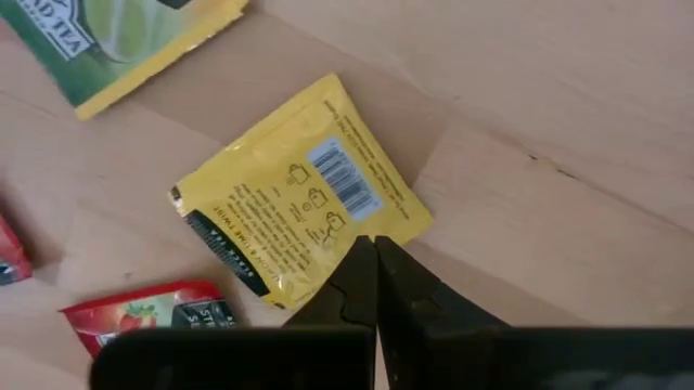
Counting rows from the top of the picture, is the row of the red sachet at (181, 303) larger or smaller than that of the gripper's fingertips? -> larger
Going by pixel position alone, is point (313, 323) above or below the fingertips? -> below
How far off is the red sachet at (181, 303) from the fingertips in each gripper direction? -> 78 mm to the left; 38 mm down; 24 mm forward
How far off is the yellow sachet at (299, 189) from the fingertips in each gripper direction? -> 27 mm to the left; 13 mm up; 21 mm forward
